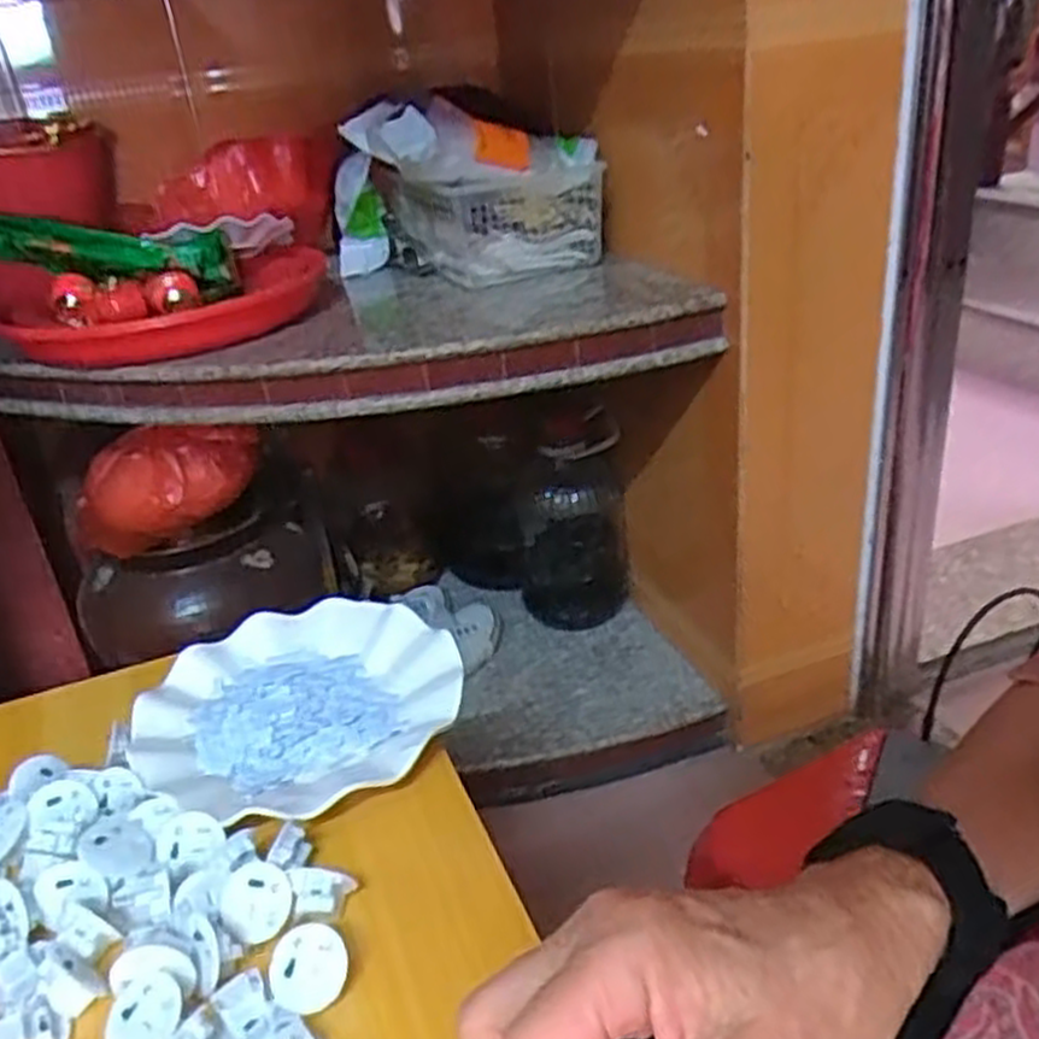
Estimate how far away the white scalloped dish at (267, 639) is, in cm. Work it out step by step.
Opposite edges: (139, 779), (455, 643)
Real span: about 19.9 cm
Apparent span = sqrt((455 - 139)^2 + (779 - 643)^2) = 344 px
Focal length: about 930 px
Distance = focal length * real span / apparent span = 930 * 19.9 / 344 = 53.8 cm
